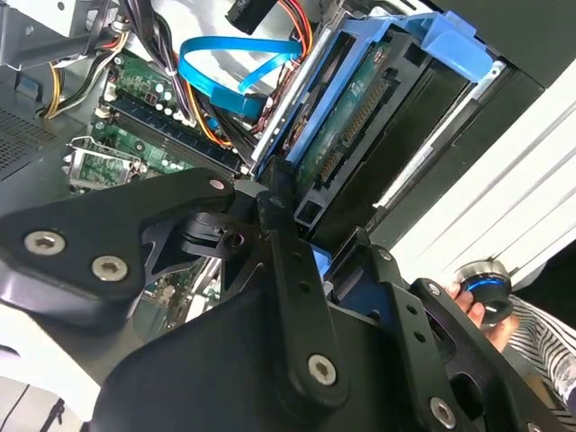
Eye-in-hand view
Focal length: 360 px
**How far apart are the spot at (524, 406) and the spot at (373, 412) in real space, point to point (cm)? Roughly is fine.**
The distance is about 4 cm.

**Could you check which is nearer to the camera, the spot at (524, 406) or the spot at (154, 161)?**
It's the spot at (524, 406).

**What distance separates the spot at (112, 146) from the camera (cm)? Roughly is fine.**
37 cm from the camera.

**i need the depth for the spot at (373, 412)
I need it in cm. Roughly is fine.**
Looks like 7 cm.

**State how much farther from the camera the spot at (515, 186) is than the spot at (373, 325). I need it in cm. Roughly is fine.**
Around 30 cm deeper.

